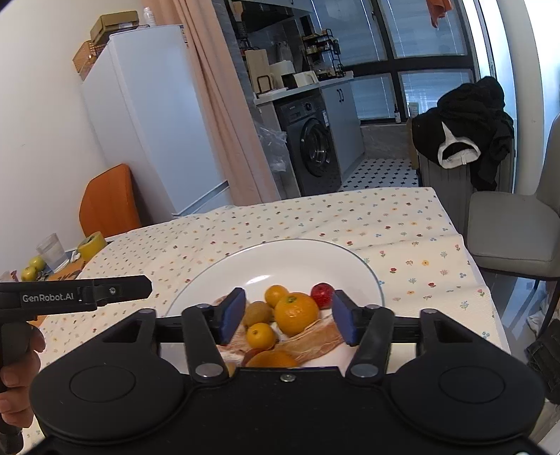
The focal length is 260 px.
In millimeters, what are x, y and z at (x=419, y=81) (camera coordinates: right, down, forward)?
(1311, -1393, 1973)

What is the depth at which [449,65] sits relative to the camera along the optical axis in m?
1.666

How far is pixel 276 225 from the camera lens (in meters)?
0.422

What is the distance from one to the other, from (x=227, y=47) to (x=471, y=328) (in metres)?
1.387

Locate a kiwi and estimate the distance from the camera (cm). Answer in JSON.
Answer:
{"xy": [257, 313], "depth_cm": 23.5}

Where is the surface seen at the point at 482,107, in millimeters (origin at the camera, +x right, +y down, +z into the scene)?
(732, -445, 677)

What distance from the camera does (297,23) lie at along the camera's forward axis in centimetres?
215.2

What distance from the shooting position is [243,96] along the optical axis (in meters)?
1.180

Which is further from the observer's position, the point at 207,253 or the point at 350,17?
the point at 350,17

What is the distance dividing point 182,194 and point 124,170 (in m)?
0.323

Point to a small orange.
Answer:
[276, 295]

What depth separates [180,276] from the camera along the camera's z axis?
1.187 ft

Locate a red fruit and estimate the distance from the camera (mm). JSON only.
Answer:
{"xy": [323, 295], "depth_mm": 231}

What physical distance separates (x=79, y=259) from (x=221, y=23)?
4.282 feet

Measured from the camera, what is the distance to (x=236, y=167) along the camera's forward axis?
125.6 centimetres

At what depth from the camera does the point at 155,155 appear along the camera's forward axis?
37.87 inches

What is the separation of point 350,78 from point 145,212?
7.042ft

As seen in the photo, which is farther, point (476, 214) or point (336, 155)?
point (336, 155)

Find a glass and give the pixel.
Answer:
(53, 250)

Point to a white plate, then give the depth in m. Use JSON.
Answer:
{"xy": [358, 266], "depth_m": 0.232}

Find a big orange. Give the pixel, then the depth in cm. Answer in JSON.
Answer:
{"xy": [296, 313], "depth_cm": 20.9}

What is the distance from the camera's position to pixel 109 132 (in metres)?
1.034
